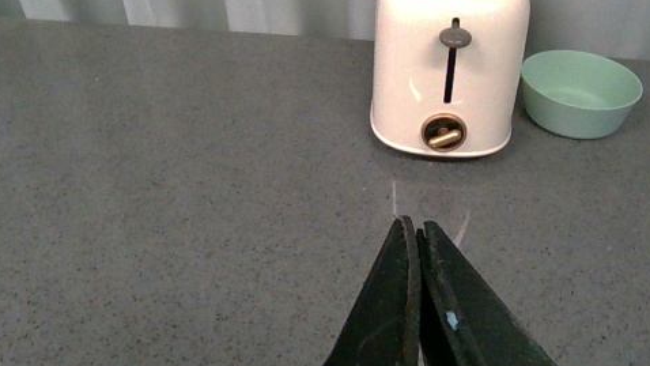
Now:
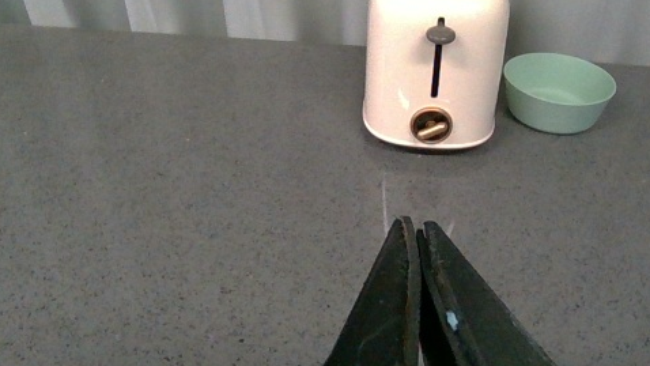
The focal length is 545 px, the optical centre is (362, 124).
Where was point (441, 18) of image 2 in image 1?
[455, 19]
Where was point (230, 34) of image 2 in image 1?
[231, 28]
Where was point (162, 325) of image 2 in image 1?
[152, 358]
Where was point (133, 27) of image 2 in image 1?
[131, 21]
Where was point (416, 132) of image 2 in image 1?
[428, 140]
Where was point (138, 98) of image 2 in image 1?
[133, 99]
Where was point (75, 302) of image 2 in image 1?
[60, 330]
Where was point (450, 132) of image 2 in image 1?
[464, 140]
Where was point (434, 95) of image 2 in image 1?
[447, 101]
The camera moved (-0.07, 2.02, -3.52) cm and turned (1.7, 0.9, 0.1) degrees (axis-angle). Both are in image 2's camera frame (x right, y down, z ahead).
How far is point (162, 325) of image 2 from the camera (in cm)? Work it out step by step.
Same point in image 1: (152, 358)
Lens distortion: small
With the camera's turn undone = (152, 358) rotated by (-1.7, -0.9, -0.1) degrees = (140, 379)
Disparity in y = 379 − 325 = 54 px
Pixels from centre = 379 − 124 = 255 px
Depth = (focal length × move down − pixels from centre × move ahead) ÷ disparity = (545 × 2.02 − 255 × (-3.52)) ÷ 54 = (1100.9 − (-897.6)) ÷ 54 = 1998.5 ÷ 54 = 37.0 cm
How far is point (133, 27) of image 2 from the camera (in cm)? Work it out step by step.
Same point in image 1: (131, 21)
Lens distortion: small
With the camera's turn undone = (131, 21) rotated by (-1.7, -0.9, -0.1) degrees = (122, 37)
Disparity in x = 122 − 133 = -11 px
Pixels from centre = 122 − 362 = -240 px
Depth = (focal length × move right − pixels from centre × move ahead) ÷ disparity = (545 × (-0.07) − (-240) × (-3.52)) ÷ (-11) = (-38.15 − 844.8) ÷ (-11) = -882.95 ÷ (-11) = 80.3 cm
